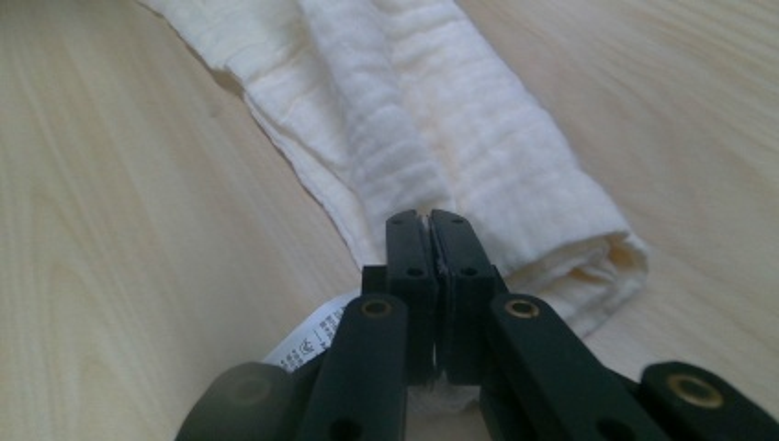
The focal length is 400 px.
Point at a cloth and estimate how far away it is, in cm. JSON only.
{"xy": [406, 124], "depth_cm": 10.8}
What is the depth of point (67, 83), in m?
0.20
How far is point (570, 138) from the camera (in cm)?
12.5
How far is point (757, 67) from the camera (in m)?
0.12
